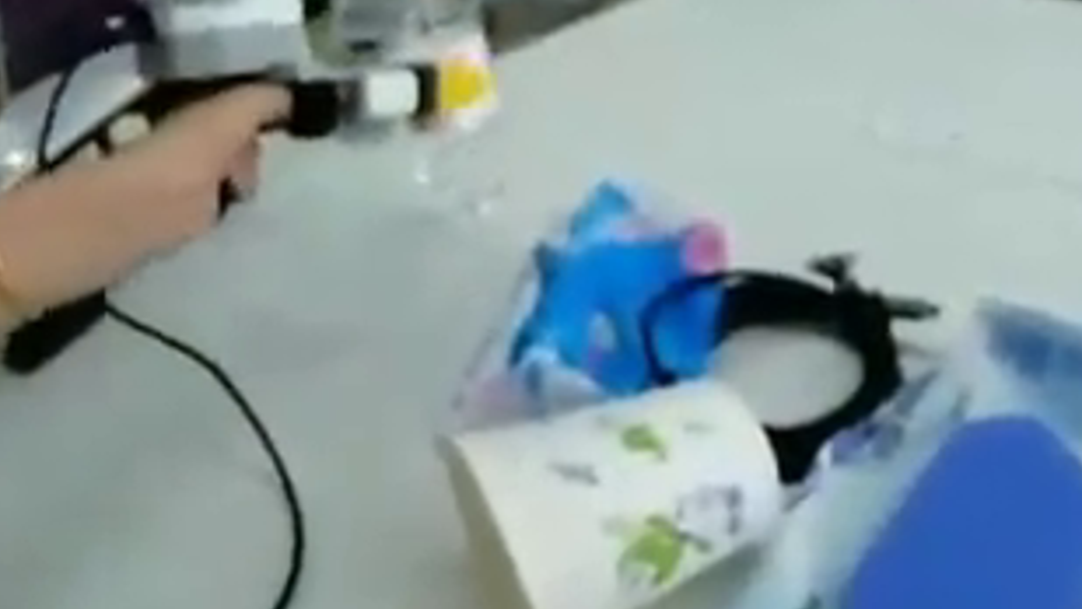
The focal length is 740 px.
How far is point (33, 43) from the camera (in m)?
0.542
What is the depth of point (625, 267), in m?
0.319
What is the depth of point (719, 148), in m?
0.471
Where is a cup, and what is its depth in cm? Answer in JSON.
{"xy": [611, 516], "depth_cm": 18.3}
